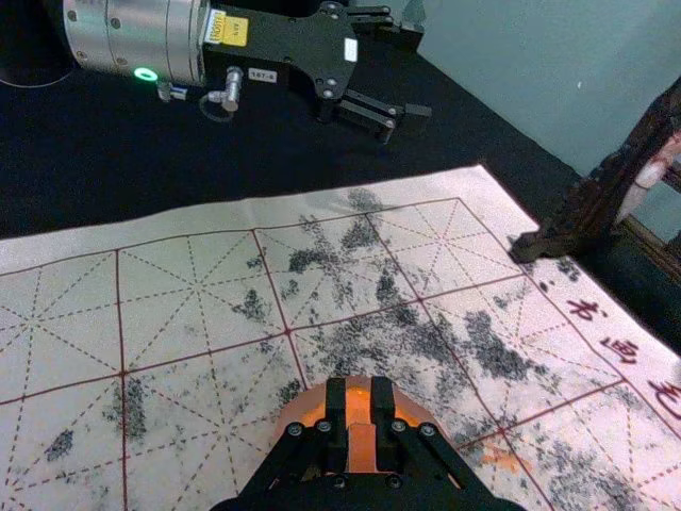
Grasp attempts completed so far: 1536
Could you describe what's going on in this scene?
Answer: A black gripper reaches over a white sheet printed with a red grid and smudged with dark grey marks, with an orange object at its fingertips. Another robot arm with a black gripper is at the top, and a dark object is held over the sheet at the right. The surface beneath the sheet is black, and a pale bluish wall or panel is visible behind.
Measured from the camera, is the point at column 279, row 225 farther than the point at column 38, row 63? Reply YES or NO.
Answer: YES
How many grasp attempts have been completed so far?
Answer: 1536 grasp attempts
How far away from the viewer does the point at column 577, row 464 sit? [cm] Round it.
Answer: Approximately 23 centimeters
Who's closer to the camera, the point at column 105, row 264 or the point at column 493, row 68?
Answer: The point at column 105, row 264
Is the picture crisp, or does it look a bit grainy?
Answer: A bit grainy and soft
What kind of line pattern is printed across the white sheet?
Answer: A red grid with dashed guide lines
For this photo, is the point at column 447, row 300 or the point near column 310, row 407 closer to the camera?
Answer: The point near column 310, row 407
